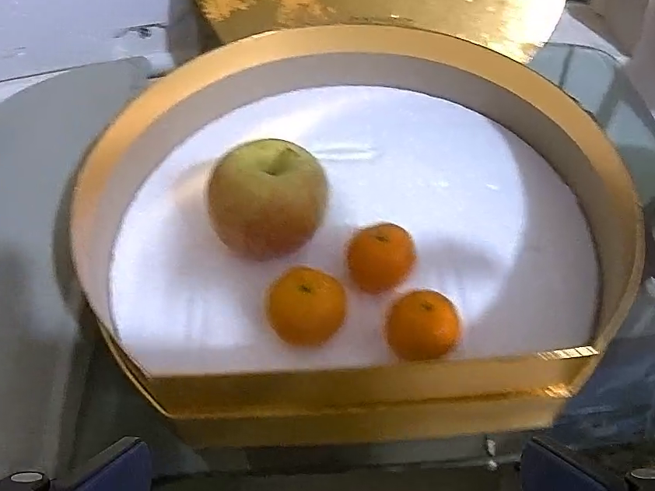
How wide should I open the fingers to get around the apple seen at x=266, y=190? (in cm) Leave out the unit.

7.3

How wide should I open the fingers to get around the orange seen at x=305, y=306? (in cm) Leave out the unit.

4.4

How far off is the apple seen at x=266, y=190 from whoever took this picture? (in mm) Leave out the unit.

332

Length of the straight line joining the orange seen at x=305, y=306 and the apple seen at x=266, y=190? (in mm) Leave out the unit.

73

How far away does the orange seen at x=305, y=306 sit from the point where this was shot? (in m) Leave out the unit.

0.318

